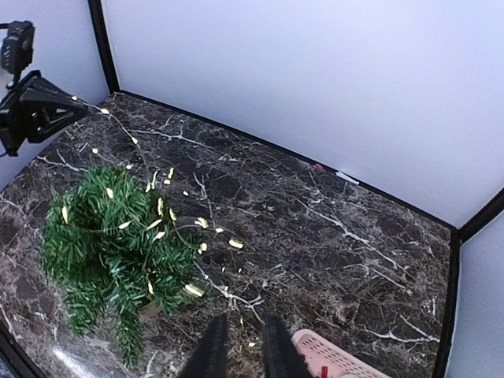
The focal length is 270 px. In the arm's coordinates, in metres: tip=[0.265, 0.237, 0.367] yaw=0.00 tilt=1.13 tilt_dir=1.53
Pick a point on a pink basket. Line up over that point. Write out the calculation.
Pink basket: at (336, 364)
Where the gripper would land: (228, 363)
Offset right in the picture ~ 0.022 m
Offset up in the picture ~ -0.018 m
Picture right, in the arm's axes = (cos(yaw), sin(yaw)) = (cos(0.00), sin(0.00)) = (1.000, 0.000)
Picture up, in the arm's axes = (-sin(yaw), cos(yaw)) = (0.000, 1.000)
Move = offset right * picture right + offset up * picture up = 0.022 * (1.000, 0.000) + (-0.018) * (0.000, 1.000) = (0.022, -0.018) m
New position = tip + move = (0.265, 0.237) + (0.022, -0.018) = (0.287, 0.219) m
Length of the move = sqrt(0.022**2 + (-0.018)**2) = 0.028 m
Lined up before moving (within 0.02 m)? 0.028 >= 0.02, so no
